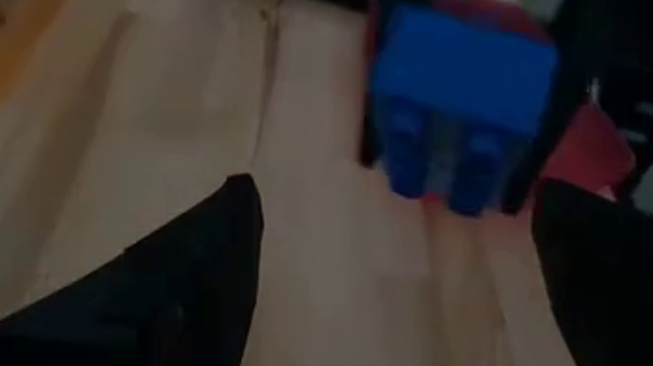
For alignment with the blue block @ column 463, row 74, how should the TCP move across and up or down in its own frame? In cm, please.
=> Right: 1.1 cm and up: 2.1 cm.
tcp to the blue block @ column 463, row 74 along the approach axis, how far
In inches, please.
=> 0.6 in.
